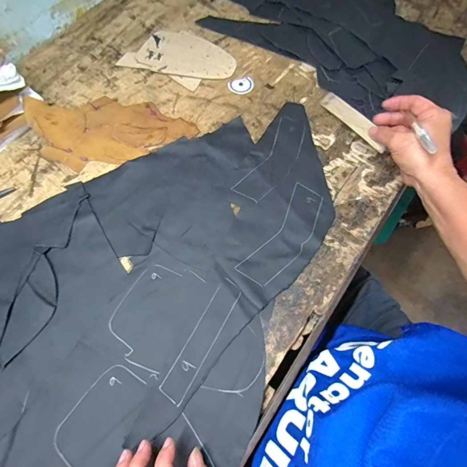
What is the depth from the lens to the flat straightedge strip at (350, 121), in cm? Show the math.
Edge pixels: (323, 97), (385, 149)
Actual size across the view ≈ 11.3 cm
Apparent size = √((385 - 323)² + (149 - 97)²) = 81 px
Focal length ≈ 310 px
Distance = focal length · actual size / apparent size = 310 · 11.3 / 81 = 43.2 cm
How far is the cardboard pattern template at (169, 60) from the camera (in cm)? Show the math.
Edge pixels: (116, 63), (236, 68)
Actual size across the view ≈ 19.9 cm
Apparent size = √((236 - 116)² + (68 - 63)²) = 120 px
Distance = focal length · actual size / apparent size = 310 · 19.9 / 120 = 51.4 cm
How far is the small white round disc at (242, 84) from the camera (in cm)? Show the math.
Edge pixels: (228, 88), (253, 83)
Actual size across the view ≈ 4.2 cm
Apparent size = √((253 - 228)² + (88 - 83)²) = 25 px
Distance = focal length · actual size / apparent size = 310 · 4.2 / 25 = 52.1 cm
